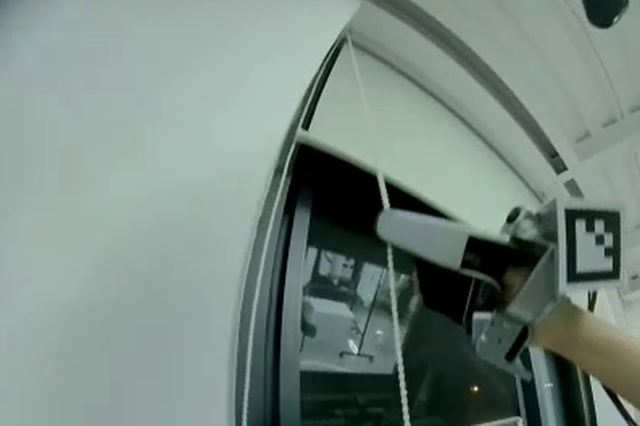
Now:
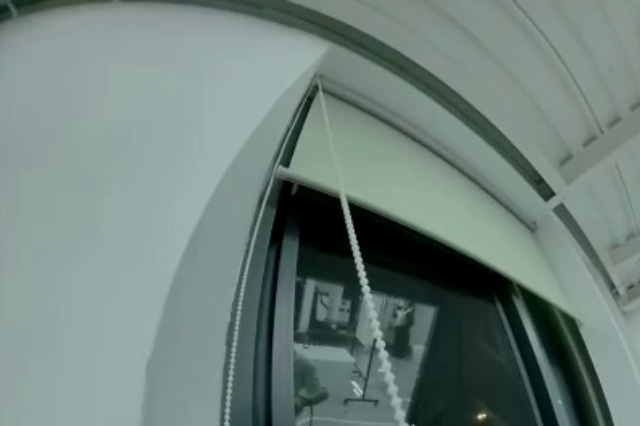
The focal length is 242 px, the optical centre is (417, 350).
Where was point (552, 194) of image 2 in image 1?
[564, 168]
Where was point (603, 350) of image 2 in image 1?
hidden
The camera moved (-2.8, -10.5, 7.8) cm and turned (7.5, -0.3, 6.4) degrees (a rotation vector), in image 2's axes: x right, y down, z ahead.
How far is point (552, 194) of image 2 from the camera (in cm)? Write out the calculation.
Match in image 1: (564, 168)
Lens distortion: too large to triangulate
Estimated depth ≈ 127.6 cm
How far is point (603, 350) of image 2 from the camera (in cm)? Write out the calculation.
Match in image 1: hidden, so can't triangulate
Estimated depth ≈ 104.8 cm
